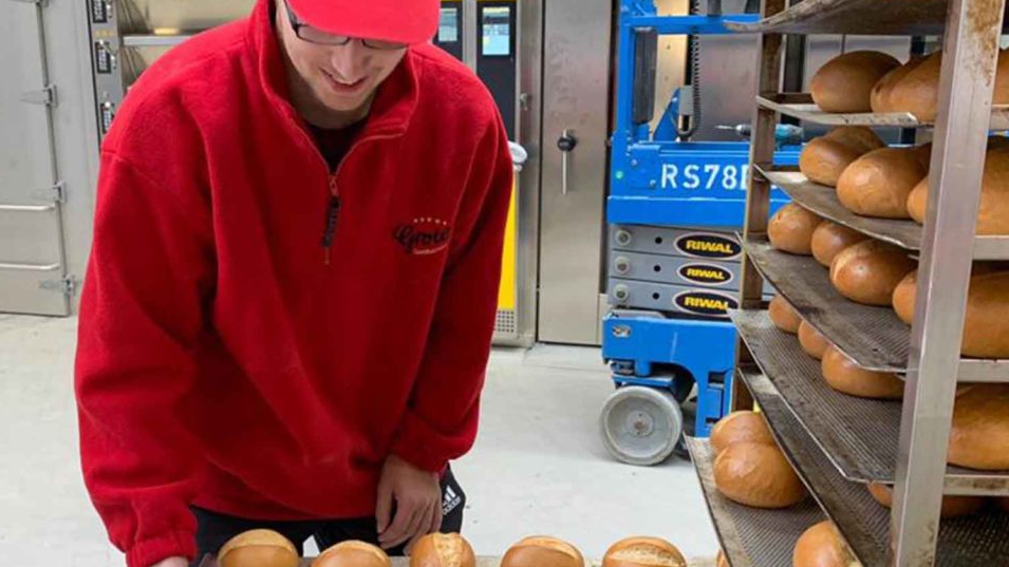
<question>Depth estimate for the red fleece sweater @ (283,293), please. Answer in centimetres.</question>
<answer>123.4 cm</answer>
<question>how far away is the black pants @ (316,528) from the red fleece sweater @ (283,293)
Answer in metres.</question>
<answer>0.348 m</answer>
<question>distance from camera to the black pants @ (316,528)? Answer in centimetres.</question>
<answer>141.7 cm</answer>
